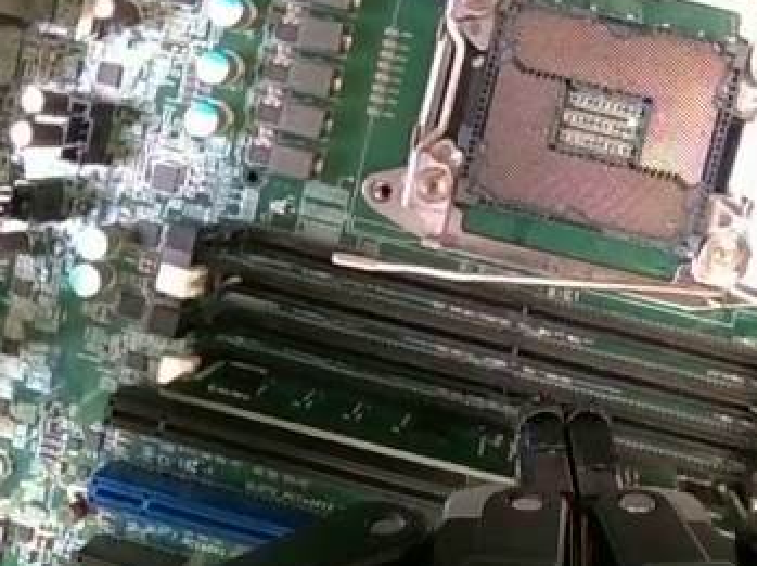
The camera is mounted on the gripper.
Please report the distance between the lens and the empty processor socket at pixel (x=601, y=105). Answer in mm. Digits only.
202
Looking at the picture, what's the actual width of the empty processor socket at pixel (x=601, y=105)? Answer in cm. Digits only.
6.1
